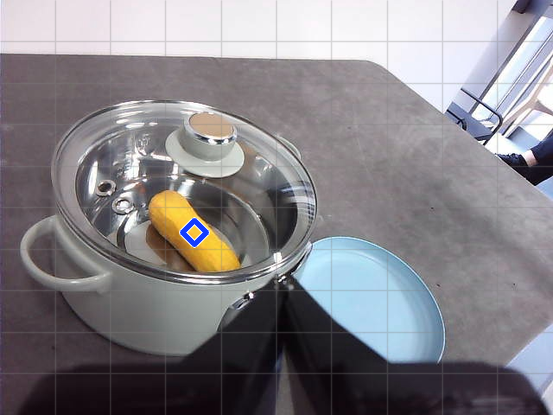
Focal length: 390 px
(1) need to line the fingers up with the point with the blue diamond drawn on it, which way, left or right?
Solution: left
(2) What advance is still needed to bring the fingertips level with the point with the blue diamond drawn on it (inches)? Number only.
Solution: 9.0
